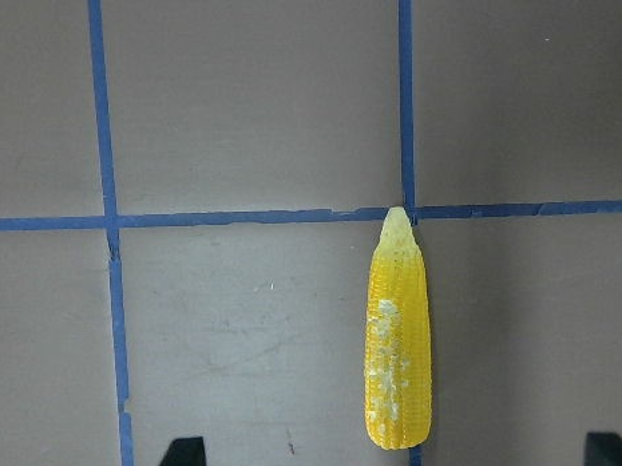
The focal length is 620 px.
For alignment with the corn, the direction of travel is right.
The approach-axis offset between the TCP and the corn is 12.3 inches.
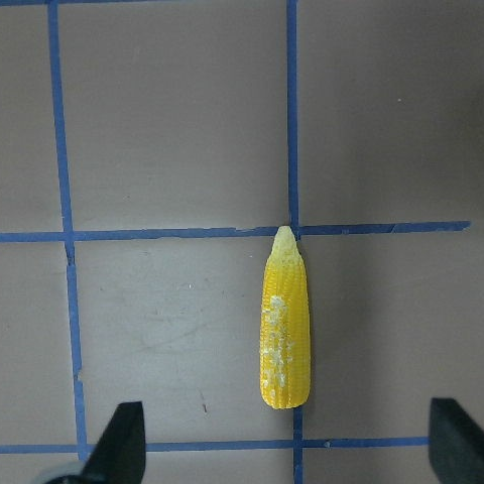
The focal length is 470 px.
For alignment with the corn, the direction of travel is right.
The approach-axis offset between the TCP and the corn is 12.2 inches.
